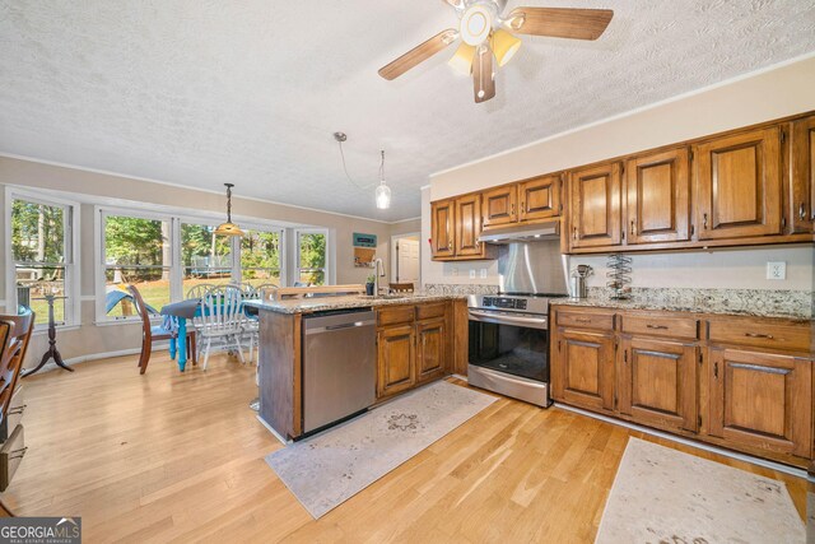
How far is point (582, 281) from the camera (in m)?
2.83
